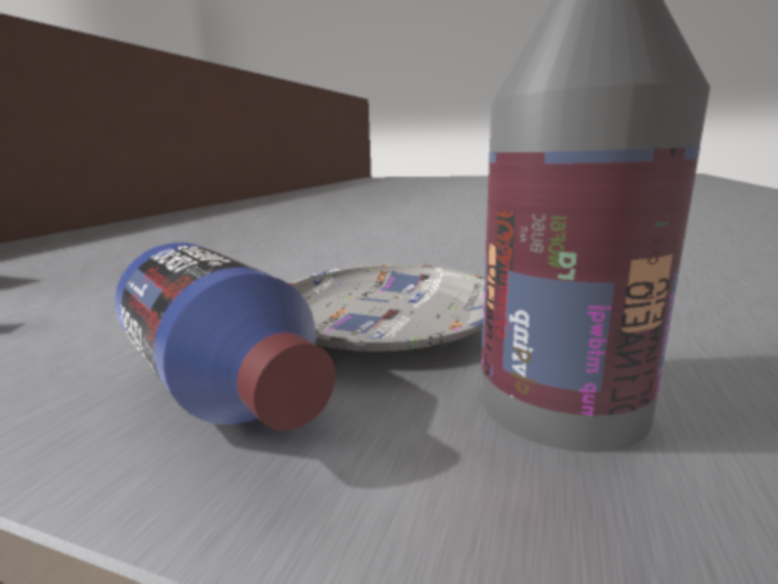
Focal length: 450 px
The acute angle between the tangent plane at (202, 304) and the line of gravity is 44°.
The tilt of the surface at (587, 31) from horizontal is 59°.
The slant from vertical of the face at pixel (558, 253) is 0°.
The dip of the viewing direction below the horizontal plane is 18°.
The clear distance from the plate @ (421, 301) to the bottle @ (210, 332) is 1 cm.
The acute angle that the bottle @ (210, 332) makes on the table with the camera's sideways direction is 50°.
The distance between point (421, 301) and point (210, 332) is 17 cm.
